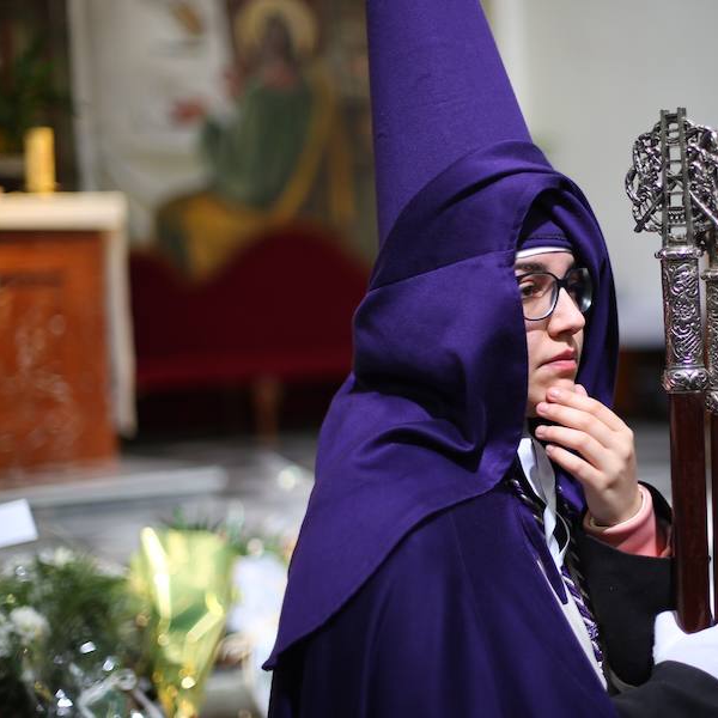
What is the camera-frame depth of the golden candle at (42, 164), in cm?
577.3
